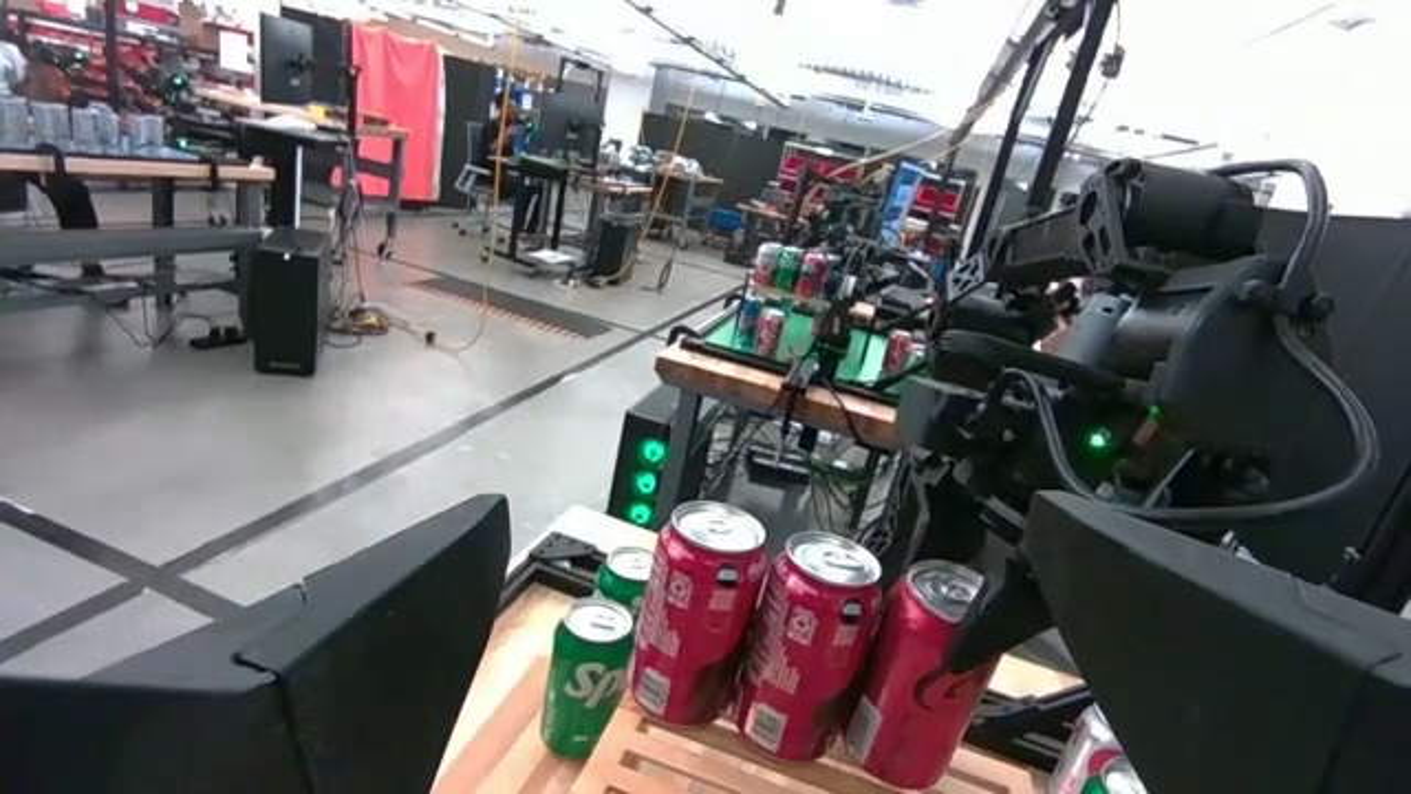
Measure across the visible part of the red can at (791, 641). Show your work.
Actual span ≈ 6.4 cm
Edge pixels: (752, 630), (862, 663)
Apparent span = sqrt((862 - 752)^2 + (663 - 630)^2) = 115 px
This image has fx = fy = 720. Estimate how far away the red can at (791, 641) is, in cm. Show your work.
Depth = focal length * actual span / apparent span = 720 * 6.4 / 115 = 40.1 cm
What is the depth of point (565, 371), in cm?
405.5
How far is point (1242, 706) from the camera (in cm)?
6.9
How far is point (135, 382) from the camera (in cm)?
287.3
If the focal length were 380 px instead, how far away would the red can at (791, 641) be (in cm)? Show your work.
Depth = focal length * actual span / apparent span = 380 * 6.4 / 115 = 21.1 cm
